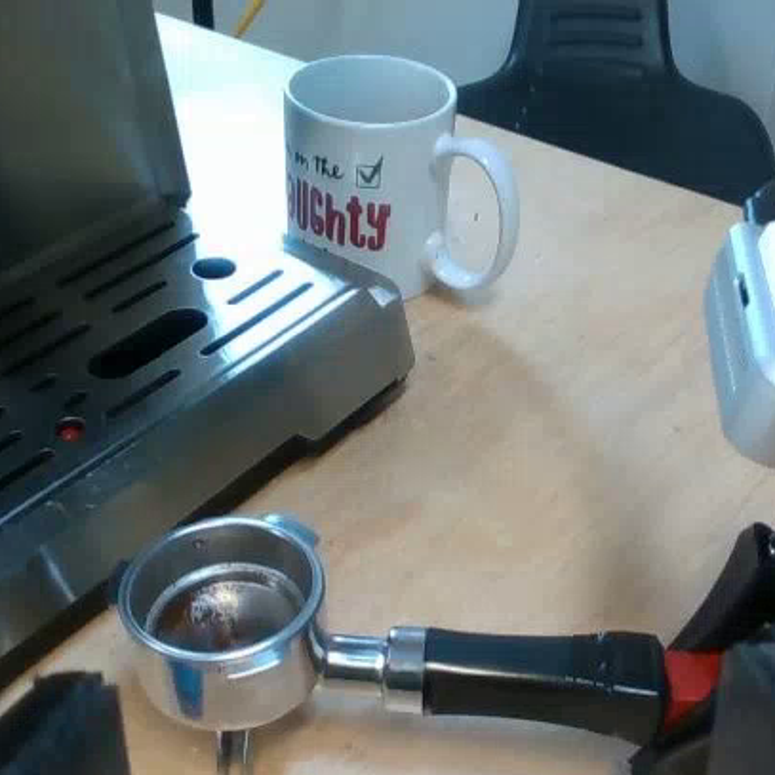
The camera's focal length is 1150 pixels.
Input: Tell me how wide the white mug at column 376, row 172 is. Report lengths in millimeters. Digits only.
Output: 107
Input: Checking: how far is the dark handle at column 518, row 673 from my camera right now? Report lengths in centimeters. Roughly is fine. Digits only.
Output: 34
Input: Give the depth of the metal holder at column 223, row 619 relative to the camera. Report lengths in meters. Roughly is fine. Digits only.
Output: 0.35
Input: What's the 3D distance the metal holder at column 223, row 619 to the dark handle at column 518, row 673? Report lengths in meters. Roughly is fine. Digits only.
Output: 0.09
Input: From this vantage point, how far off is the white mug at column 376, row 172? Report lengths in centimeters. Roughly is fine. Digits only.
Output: 52
